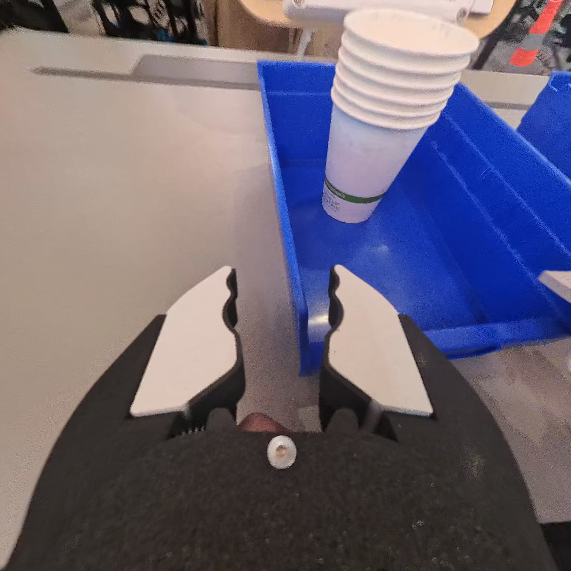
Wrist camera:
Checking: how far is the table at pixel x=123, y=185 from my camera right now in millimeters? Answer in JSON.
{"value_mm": 283}

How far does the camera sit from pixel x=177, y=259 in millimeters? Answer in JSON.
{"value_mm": 237}

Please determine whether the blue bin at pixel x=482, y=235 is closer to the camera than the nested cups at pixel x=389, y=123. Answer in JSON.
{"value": false}

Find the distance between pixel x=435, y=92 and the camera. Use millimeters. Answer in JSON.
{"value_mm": 163}

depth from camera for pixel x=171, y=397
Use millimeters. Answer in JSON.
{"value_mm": 63}

